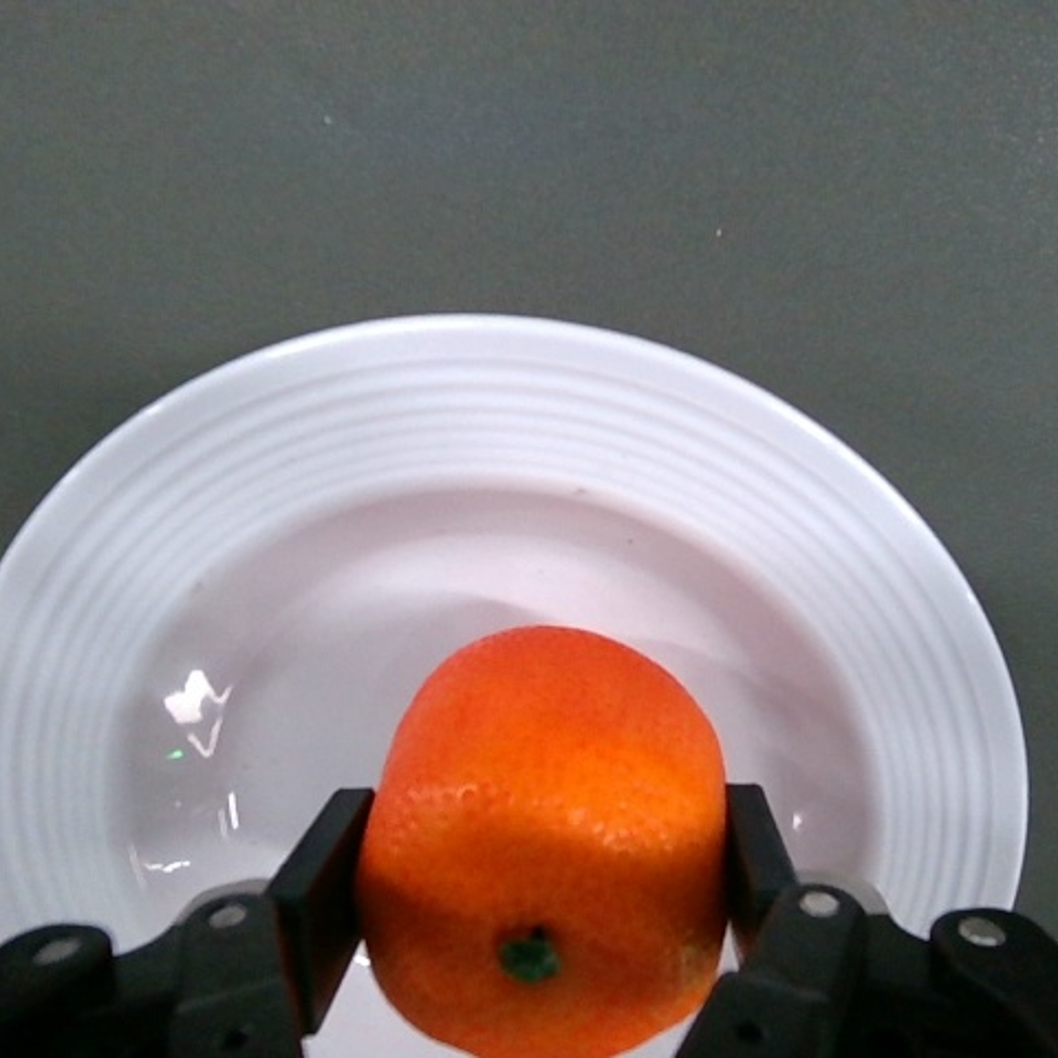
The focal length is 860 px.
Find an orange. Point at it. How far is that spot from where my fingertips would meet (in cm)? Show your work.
Where the fingertips would meet: at (550, 861), depth ≈ 16.4 cm
Orange: at (541, 893), depth ≈ 12.3 cm
Forward = object depth - fingertip depth = 12.3 - 16.4 = -4.1 cm
Right of the fingertips ≈ 0.1 cm
Down from the fingertips ≈ -1.1 cm
Distance = sqrt(forward^2 + right^2 + down^2) = sqrt((-4.1)^2 + 0.1^2 + (-1.1)^2) = 4.2 cm
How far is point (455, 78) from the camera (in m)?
0.164
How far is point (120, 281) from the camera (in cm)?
17.4
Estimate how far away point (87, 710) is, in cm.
17.5
